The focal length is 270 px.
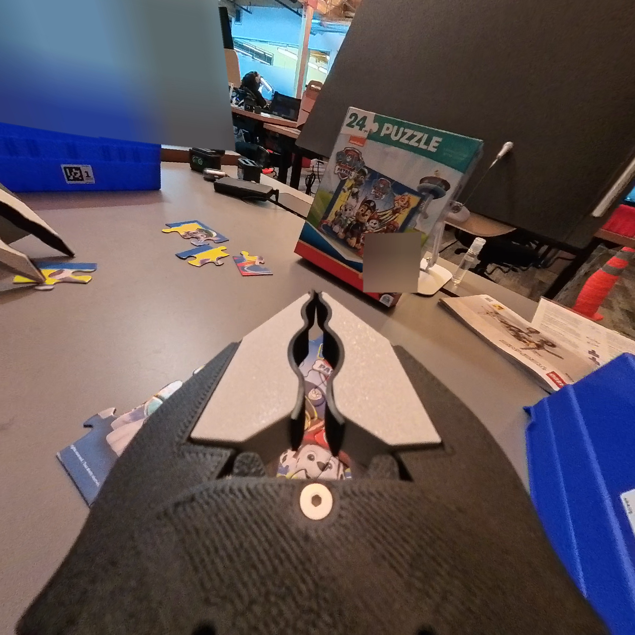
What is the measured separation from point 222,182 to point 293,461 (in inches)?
24.78

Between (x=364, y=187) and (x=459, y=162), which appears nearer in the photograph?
(x=459, y=162)

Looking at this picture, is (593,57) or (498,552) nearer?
(498,552)

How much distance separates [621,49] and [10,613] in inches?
24.56

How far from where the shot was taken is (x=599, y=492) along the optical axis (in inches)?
6.63

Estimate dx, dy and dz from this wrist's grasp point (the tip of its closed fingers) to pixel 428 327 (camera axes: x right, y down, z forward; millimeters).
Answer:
(155, 28, 219)

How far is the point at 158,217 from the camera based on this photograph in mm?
452

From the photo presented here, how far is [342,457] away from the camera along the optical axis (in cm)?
19.9

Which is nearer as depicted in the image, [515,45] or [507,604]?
[507,604]

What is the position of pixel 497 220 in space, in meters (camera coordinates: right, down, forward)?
(0.228, -0.124, 0.338)

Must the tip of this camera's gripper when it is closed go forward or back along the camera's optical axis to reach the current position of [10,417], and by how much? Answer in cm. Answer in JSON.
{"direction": "forward", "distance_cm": 2.0}

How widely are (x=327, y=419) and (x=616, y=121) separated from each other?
1.432ft

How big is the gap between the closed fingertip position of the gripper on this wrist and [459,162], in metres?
0.273

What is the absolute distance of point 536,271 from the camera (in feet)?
10.073

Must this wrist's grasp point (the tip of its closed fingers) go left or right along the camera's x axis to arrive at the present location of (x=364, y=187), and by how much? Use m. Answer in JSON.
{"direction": "right", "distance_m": 0.065}

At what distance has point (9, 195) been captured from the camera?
279mm

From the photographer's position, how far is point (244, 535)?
4.5cm

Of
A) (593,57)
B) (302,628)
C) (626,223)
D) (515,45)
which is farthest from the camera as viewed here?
(626,223)

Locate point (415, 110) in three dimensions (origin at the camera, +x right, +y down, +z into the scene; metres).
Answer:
(0.141, -0.297, 0.384)

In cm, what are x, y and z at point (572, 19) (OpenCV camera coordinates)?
(28.3, -33.1, 29.5)

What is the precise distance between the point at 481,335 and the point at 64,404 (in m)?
0.451

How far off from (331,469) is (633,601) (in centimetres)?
15.5

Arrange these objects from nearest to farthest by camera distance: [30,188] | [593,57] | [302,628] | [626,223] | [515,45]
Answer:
1. [302,628]
2. [593,57]
3. [515,45]
4. [30,188]
5. [626,223]

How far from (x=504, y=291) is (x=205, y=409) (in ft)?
2.060

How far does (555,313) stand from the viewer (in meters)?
0.501

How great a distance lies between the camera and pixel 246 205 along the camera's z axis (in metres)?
0.604

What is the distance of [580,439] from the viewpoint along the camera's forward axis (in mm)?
203
